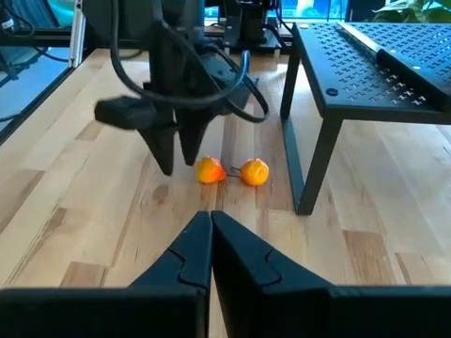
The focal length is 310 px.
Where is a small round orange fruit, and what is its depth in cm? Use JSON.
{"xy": [256, 169], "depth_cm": 34.9}
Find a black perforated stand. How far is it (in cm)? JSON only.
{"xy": [360, 93], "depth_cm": 25.1}
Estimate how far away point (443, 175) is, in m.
0.368
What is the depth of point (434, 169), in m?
0.375
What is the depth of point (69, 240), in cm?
31.0
